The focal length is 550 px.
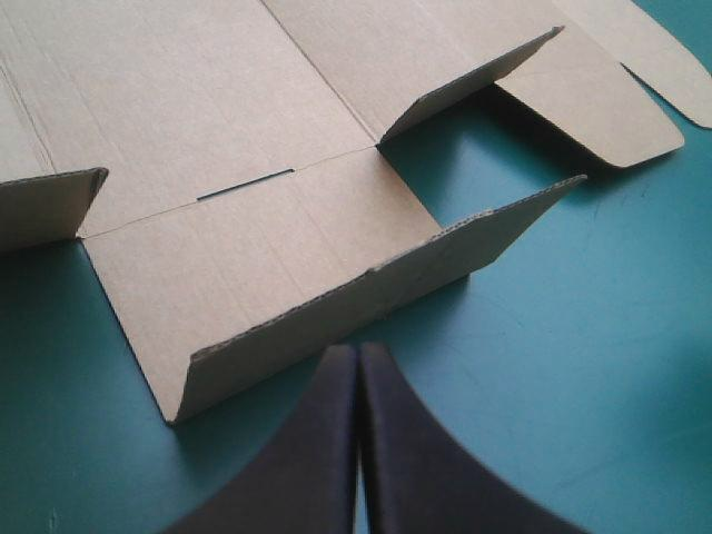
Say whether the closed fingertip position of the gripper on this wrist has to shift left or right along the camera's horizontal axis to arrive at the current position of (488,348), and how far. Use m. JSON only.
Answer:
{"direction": "right", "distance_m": 0.070}

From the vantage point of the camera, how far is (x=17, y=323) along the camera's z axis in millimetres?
240

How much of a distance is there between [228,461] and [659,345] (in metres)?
0.241

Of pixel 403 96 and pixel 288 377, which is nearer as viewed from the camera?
pixel 288 377

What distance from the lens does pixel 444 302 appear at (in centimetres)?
29.5

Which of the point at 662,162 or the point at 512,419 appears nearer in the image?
the point at 512,419

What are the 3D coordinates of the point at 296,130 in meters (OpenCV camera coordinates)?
(-0.034, -0.067, 0.339)

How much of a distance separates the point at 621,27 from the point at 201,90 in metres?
0.387

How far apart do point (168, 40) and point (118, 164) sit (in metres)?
0.107

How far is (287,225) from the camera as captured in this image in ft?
0.982

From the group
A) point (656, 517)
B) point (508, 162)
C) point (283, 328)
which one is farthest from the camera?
point (508, 162)

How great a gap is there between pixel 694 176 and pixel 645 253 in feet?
0.332

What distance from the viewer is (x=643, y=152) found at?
0.394 metres

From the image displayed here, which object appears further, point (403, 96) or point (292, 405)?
point (403, 96)

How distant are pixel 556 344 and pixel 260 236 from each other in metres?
0.169

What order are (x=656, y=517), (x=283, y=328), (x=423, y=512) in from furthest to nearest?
(x=656, y=517)
(x=283, y=328)
(x=423, y=512)

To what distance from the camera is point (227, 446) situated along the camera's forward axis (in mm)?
232

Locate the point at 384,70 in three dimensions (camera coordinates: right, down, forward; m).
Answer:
(0.023, -0.119, 0.389)

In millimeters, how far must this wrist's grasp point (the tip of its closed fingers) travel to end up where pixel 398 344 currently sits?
158

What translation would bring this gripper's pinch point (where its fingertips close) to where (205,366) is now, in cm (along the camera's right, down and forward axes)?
(-4.8, 0.9, 5.4)

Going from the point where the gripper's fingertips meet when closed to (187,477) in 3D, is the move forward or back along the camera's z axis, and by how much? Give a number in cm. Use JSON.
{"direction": "forward", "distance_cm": 10.2}

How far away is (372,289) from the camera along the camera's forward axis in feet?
0.689

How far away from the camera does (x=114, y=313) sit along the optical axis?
0.251m

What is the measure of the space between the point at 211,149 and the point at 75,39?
0.116 metres

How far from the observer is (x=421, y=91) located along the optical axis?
1.266 ft

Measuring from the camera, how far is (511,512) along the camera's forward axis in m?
0.061

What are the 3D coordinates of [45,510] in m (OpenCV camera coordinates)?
(-0.113, 0.100, 0.205)
